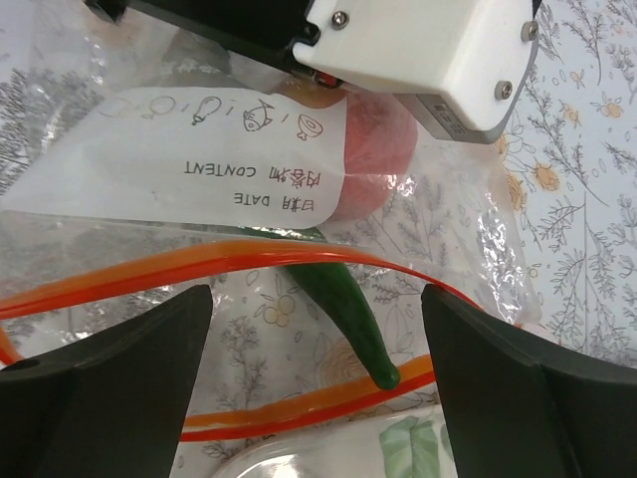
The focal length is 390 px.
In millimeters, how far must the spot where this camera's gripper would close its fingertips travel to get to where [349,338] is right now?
56

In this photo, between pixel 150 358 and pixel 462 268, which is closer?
pixel 150 358

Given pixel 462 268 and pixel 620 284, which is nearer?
pixel 462 268

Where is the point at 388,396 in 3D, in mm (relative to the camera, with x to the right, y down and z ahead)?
(35, 78, 197)

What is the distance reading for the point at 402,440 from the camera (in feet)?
0.639

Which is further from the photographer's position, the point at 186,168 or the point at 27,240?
the point at 27,240

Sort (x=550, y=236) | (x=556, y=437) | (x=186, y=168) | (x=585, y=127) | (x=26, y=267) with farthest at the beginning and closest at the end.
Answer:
1. (x=585, y=127)
2. (x=550, y=236)
3. (x=26, y=267)
4. (x=186, y=168)
5. (x=556, y=437)

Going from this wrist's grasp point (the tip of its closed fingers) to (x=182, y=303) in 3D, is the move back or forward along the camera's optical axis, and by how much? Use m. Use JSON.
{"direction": "back", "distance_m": 0.029}

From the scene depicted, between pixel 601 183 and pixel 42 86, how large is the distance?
367mm

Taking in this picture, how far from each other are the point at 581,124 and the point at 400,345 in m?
0.234

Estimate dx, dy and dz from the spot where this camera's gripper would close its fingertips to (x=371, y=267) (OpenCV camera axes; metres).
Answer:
(0.031, -0.006, 0.072)

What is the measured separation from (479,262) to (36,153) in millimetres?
250

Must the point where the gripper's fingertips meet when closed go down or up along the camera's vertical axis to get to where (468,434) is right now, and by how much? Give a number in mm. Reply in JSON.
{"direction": "down", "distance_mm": 32}

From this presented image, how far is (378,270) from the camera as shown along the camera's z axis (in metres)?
0.222

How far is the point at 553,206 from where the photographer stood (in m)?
0.270

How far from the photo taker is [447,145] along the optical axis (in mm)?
260

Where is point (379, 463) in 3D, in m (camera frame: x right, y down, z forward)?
(0.030, 0.107, 0.189)

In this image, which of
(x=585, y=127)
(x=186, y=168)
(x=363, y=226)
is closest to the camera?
(x=186, y=168)

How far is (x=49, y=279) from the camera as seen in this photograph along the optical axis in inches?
7.00

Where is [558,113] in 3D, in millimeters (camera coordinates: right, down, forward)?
(184, -100, 297)

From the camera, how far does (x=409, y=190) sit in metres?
0.242

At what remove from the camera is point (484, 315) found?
4.29 inches

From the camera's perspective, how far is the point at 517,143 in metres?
0.277

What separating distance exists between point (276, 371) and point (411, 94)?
0.141 m

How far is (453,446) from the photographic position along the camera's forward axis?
0.115 metres

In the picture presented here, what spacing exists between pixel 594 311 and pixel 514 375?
0.745ft

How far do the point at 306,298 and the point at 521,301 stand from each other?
13.7 cm
